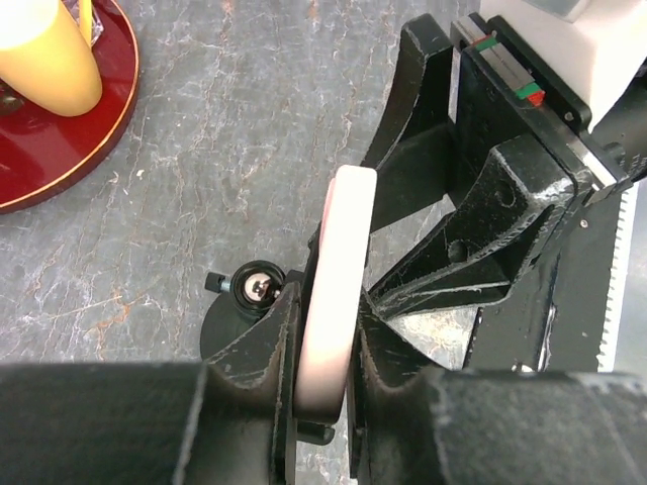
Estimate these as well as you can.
Depth to pixel (320, 304), please. [cm] Round it. Return JSON.
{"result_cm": 10}
Find the distance between pixel (226, 185) and pixel (320, 304). [cm] Round it. Return JSON.
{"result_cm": 32}
Estimate how far from the lens pixel (460, 200) is. [cm] Round it. Return JSON.
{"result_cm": 20}
